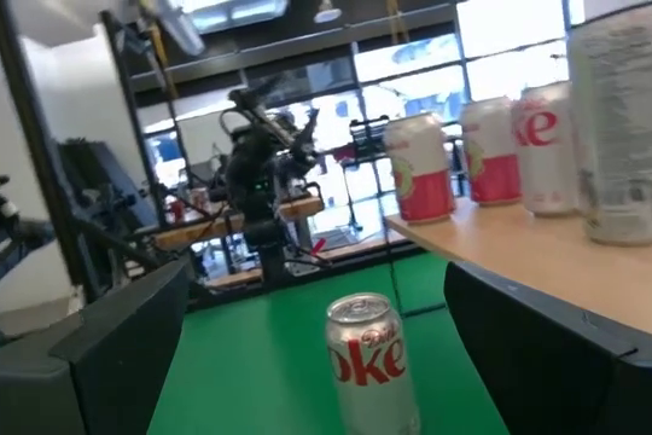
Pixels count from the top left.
Does the pink-labelled can at (485, 119) appear somewhere other than left of the photo's centre?
Yes.
With y measured upward from the image's bottom edge, is the y of the silver diet coke can at (365, 331) greater than the y of the pink-labelled can at (485, 119)?
No.
Turn this picture upside down. Is the pink-labelled can at (485, 119) then on the left or right of the silver diet coke can at (365, 331)?
Left.
